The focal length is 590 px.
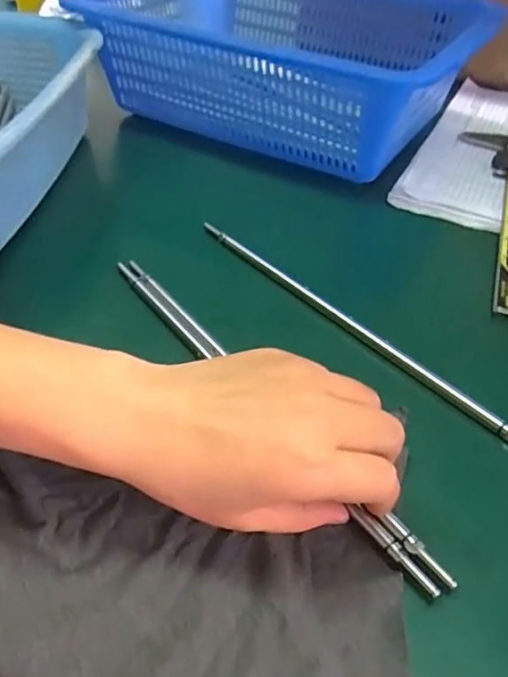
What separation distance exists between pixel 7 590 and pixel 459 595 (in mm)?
192

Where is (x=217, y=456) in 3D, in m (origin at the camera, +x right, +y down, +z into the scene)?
(-0.014, 0.044, 0.220)

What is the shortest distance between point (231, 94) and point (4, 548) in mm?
426

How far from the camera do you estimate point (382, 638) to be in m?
0.238

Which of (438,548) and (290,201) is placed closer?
(438,548)

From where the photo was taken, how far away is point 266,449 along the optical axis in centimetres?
21.8

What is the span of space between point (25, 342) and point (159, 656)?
0.134 metres

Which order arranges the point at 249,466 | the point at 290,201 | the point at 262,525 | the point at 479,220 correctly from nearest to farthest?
the point at 249,466 → the point at 262,525 → the point at 479,220 → the point at 290,201

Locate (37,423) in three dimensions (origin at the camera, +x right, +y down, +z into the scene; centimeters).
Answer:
(-8.1, 3.2, 22.0)

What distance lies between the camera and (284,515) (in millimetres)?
251

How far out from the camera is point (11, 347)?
0.236 metres

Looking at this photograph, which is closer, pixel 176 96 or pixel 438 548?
pixel 438 548

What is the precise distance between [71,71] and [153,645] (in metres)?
0.396

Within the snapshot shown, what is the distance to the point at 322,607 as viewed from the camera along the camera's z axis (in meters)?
0.244

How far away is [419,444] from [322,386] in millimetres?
102

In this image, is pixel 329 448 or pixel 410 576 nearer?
pixel 329 448

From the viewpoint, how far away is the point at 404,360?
0.350 meters

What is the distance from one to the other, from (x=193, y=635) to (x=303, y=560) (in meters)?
0.056

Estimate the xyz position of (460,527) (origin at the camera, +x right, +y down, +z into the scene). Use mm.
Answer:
(98, 90, 279)

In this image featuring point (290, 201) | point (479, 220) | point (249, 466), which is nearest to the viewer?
point (249, 466)

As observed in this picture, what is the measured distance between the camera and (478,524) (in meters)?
0.282

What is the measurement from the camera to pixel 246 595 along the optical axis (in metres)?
0.245

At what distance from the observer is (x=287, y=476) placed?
21.6 centimetres
